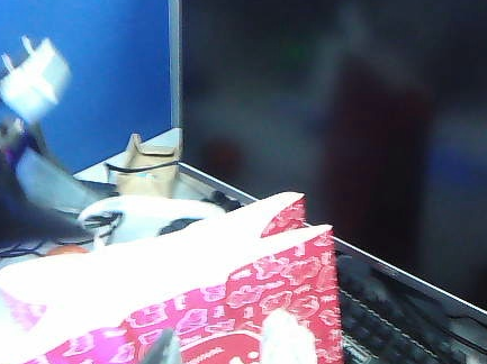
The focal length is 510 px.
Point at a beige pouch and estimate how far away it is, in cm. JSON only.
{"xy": [153, 182], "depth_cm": 84.1}
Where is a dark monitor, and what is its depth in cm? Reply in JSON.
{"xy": [413, 79], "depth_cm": 46.8}
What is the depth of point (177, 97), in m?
1.01
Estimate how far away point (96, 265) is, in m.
0.38
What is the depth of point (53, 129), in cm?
82.5
